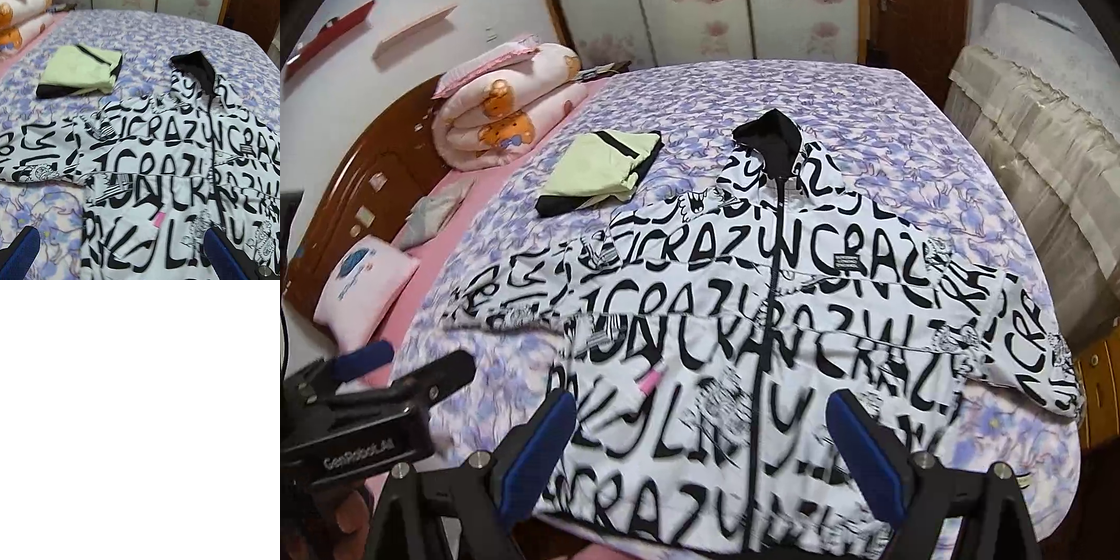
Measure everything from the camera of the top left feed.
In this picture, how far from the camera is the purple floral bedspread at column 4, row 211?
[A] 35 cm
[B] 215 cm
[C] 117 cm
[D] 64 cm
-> [A] 35 cm
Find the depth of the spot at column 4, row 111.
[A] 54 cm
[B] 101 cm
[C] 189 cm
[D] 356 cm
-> [A] 54 cm
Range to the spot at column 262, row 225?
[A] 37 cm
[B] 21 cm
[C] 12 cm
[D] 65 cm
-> [A] 37 cm
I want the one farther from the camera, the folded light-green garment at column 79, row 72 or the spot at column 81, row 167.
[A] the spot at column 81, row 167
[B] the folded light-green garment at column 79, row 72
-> [B] the folded light-green garment at column 79, row 72
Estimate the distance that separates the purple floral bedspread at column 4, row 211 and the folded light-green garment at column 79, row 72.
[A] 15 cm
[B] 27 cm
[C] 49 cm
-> [C] 49 cm
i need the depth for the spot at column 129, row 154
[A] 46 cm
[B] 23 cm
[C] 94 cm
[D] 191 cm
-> [A] 46 cm
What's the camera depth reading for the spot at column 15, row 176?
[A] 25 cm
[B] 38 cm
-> [B] 38 cm
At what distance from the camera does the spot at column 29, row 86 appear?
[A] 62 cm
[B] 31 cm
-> [A] 62 cm
